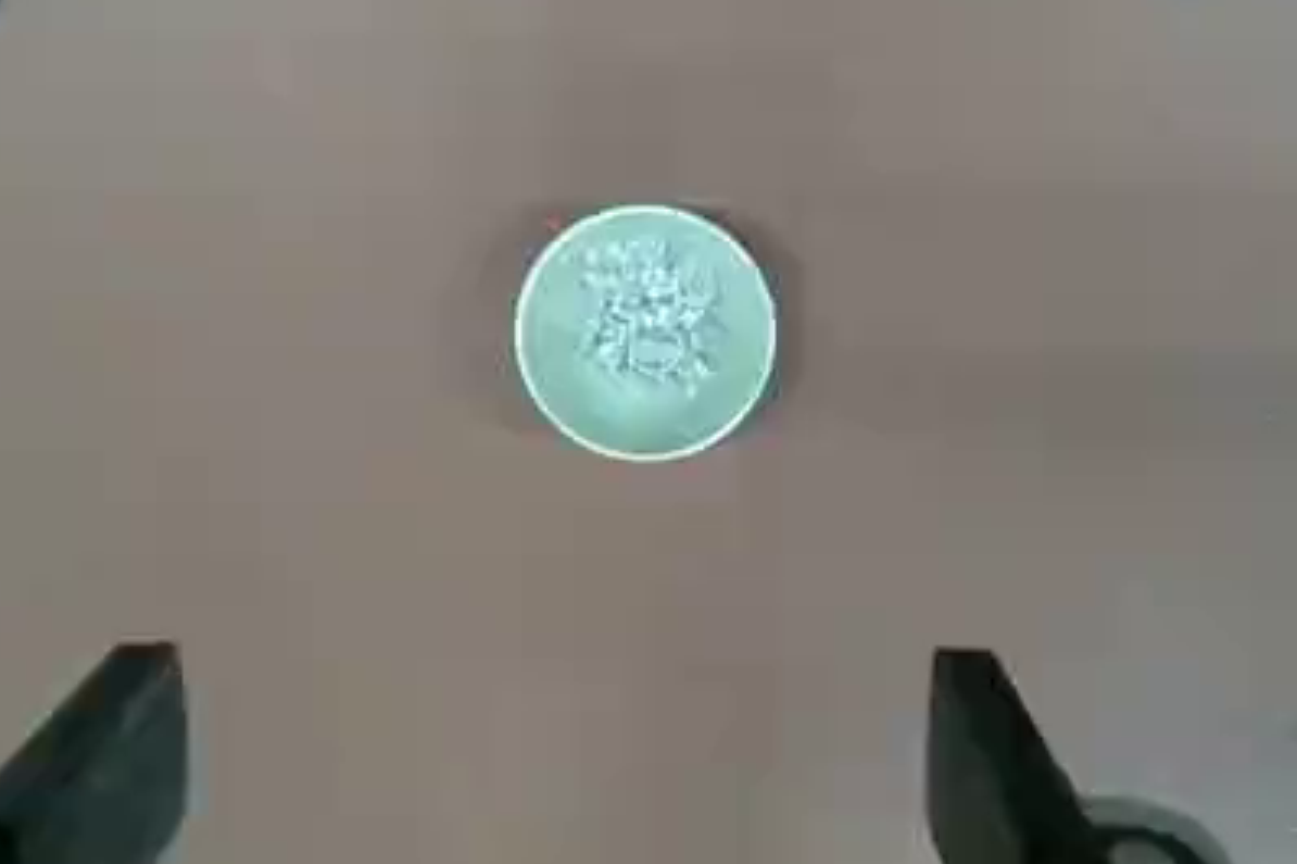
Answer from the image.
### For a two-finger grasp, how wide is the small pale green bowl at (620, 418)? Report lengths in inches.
About 4.9 inches across.

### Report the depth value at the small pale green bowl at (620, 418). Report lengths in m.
Depth: 0.619 meters.

